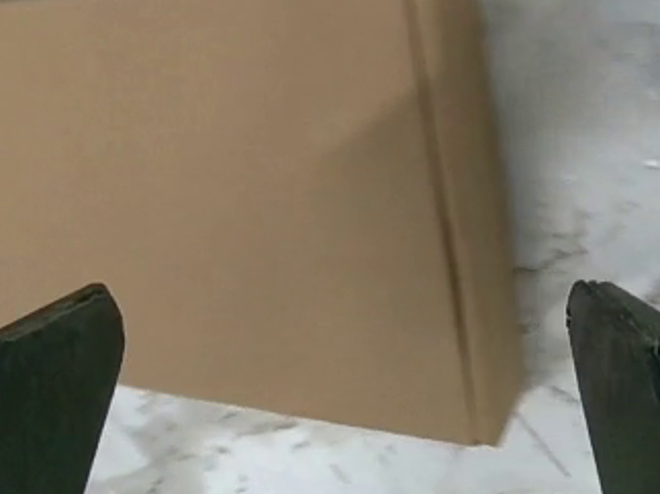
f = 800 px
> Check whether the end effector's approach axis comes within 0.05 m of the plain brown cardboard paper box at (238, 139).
Yes.
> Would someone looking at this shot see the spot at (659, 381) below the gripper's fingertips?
Yes.
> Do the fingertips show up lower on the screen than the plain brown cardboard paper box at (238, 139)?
Yes.
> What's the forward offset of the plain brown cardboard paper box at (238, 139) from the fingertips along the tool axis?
About 2.3 in.
